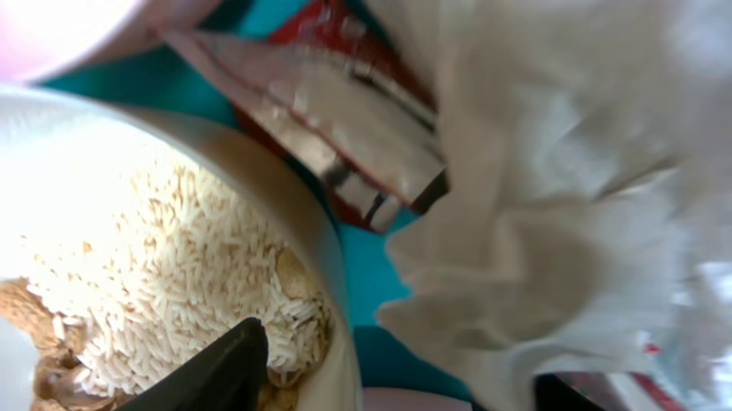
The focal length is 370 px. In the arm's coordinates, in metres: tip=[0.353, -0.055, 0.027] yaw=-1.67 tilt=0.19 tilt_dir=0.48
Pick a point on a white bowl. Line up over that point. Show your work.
White bowl: at (328, 389)
Going straight down, the gripper lands at: (372, 290)
Error right in the image ≈ -0.010 m
Error up in the image ≈ -0.019 m
Image right, in the arm's axes = (cos(yaw), sin(yaw)) = (cos(-1.67), sin(-1.67)) = (-0.099, -0.995)
Image up, in the arm's axes = (-sin(yaw), cos(yaw)) = (0.995, -0.099)
Move = error right × image right + error up × image up = -0.010 × (-0.099, -0.995) + (-0.019) × (0.995, -0.099) = (-0.018, 0.012) m
New position = tip + move = (0.353, -0.055) + (-0.018, 0.012) = (0.335, -0.043) m
Distance to move = √((-0.018)² + 0.012²) = 0.022 m
Lined up to begin with (within 0.02 m)? 0.022 ≥ 0.02, so no
